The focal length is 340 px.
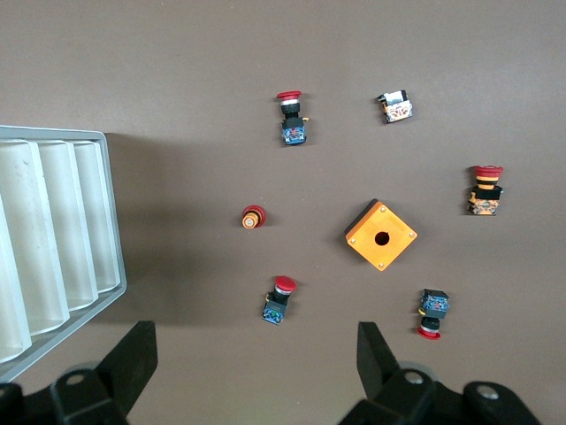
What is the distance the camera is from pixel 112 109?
1.830 feet

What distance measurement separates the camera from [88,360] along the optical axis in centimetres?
66.5

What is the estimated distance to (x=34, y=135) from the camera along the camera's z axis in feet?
1.359

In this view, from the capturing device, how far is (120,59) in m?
0.540

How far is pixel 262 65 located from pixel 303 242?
0.289m

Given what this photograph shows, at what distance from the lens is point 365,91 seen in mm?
523

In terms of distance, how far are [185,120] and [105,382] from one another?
497 mm

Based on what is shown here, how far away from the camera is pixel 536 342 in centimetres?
58.5

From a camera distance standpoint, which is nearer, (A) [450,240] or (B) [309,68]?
(B) [309,68]

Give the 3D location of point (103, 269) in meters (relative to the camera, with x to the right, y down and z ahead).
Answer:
(-0.305, 0.089, 0.573)

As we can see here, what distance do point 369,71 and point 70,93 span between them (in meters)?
0.482

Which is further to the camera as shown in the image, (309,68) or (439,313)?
(439,313)

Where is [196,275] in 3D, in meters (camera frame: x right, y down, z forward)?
(-0.158, 0.105, 0.608)

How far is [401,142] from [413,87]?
0.270ft

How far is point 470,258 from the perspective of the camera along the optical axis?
56.4 cm

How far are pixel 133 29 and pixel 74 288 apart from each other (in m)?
0.408

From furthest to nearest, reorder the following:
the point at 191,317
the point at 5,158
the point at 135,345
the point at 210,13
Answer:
1. the point at 191,317
2. the point at 210,13
3. the point at 5,158
4. the point at 135,345

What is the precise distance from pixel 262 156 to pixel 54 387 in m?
0.478

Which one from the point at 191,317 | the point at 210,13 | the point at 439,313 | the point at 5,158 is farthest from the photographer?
the point at 191,317

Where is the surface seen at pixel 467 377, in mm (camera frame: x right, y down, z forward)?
(326, 289, 610)

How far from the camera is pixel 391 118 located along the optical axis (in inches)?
19.84

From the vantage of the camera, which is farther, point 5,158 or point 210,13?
point 210,13

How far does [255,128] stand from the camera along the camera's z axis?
21.52 inches
